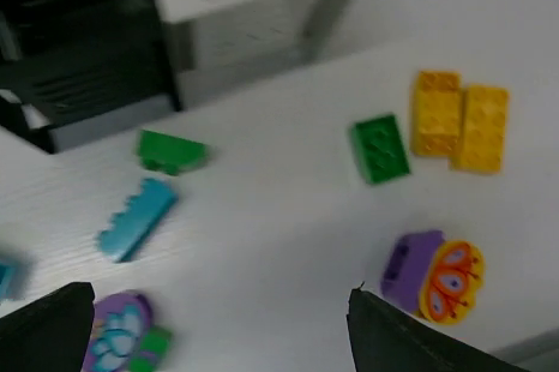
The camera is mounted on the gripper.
- Which side of the image centre has room free of the green brick seen at (378, 148), right or left?
- left
- In top-left-origin pixel coordinates, would checking whether the y of the yellow brick seen at (437, 88) is below the y of the green brick seen at (378, 148) numerically return true?
- yes
